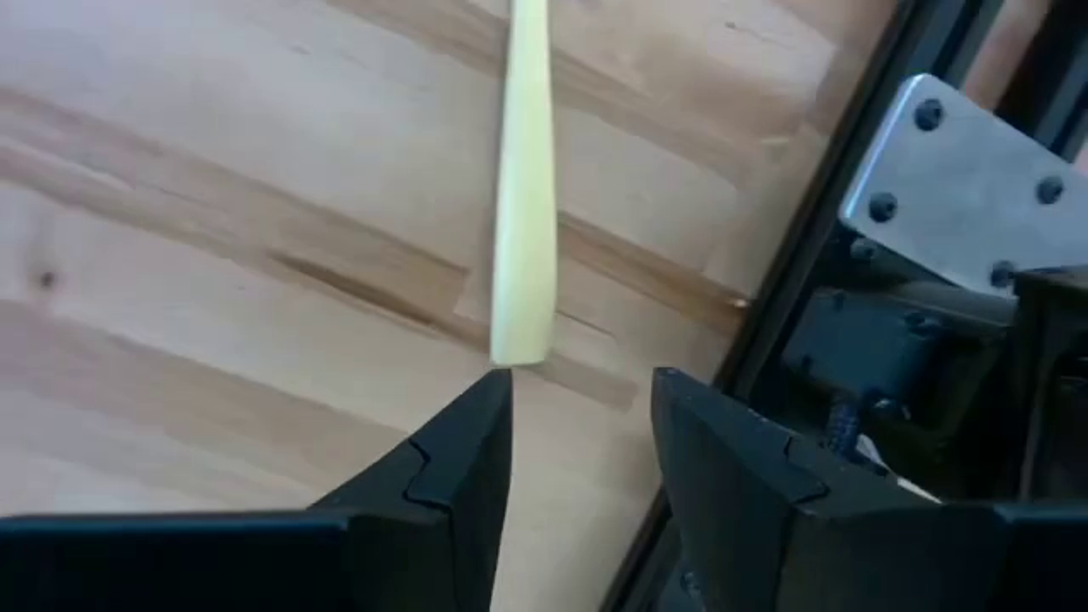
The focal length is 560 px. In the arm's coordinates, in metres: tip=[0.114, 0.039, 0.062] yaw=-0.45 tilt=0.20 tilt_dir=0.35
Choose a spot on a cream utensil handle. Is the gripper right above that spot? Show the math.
Cream utensil handle: pixel (522, 289)
Going straight down, the gripper lands at: (543, 311)
Gap right in the image ≈ -0.007 m
Gap up in the image ≈ 0.008 m
Image right, in the arm's axes = (cos(yaw), sin(yaw)) = (cos(-0.45), sin(-0.45)) = (0.900, -0.435)
Image up, in the arm's axes = (-sin(yaw), cos(yaw)) = (0.435, 0.900)
Move = gap right × image right + gap up × image up = -0.007 × (0.900, -0.435) + 0.008 × (0.435, 0.900) = (-0.003, 0.010) m
Target = tip + move = (0.114, 0.039) + (-0.003, 0.010) = (0.111, 0.049) m
Length of the move = √((-0.003)² + 0.010²) = 0.010 m
Lined up (within 0.02 m)? 0.010 < 0.02, so yes
